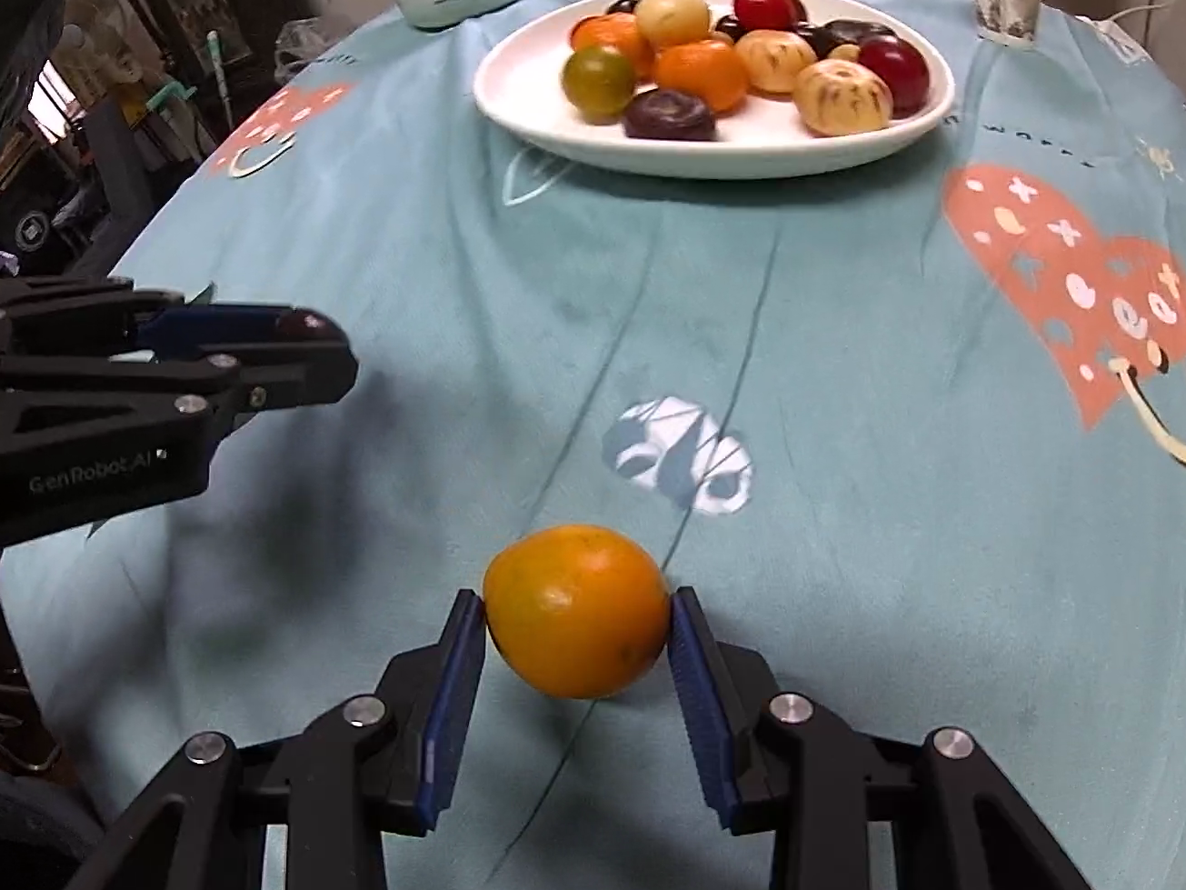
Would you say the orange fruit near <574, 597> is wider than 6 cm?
no
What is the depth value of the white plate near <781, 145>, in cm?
~16.6 cm
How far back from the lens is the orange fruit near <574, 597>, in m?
~0.103 m
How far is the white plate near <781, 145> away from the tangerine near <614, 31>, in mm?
~142 mm
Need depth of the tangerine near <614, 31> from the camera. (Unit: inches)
~9.1 in
